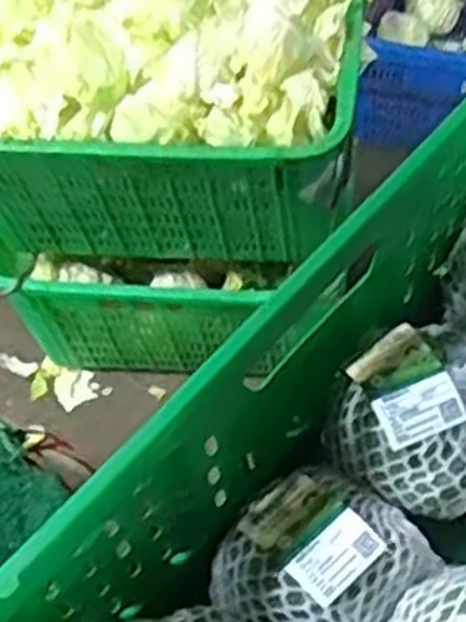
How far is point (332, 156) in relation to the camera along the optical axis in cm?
127.2

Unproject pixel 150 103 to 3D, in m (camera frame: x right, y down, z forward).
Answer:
(-0.108, -0.272, 1.292)

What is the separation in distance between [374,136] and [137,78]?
0.83 m

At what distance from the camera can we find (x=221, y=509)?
609mm

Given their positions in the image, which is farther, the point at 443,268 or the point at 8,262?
the point at 8,262

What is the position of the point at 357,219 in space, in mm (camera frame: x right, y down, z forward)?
(72, -51, 532)

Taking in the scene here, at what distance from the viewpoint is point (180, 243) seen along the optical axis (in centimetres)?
149.3

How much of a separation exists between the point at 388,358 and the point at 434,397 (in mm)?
43

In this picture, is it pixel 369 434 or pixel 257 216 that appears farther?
pixel 257 216

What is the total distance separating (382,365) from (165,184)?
31.75 inches

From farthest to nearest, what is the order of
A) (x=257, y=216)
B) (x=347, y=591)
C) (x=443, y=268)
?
1. (x=257, y=216)
2. (x=443, y=268)
3. (x=347, y=591)

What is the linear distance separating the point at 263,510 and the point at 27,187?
925mm

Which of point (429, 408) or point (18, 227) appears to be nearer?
point (429, 408)

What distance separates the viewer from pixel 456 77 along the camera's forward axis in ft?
6.01

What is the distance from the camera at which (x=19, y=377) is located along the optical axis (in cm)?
178.3

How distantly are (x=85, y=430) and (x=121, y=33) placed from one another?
74.6 centimetres

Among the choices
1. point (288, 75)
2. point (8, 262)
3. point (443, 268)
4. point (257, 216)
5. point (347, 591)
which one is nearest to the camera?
point (347, 591)

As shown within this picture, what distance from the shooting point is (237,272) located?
5.156 feet

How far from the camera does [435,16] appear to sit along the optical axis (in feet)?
7.33

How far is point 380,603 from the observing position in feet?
1.82

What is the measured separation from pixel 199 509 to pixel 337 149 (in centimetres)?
77.2

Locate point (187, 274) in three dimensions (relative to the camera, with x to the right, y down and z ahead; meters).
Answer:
(-0.079, -0.062, 1.663)

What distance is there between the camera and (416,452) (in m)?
0.57
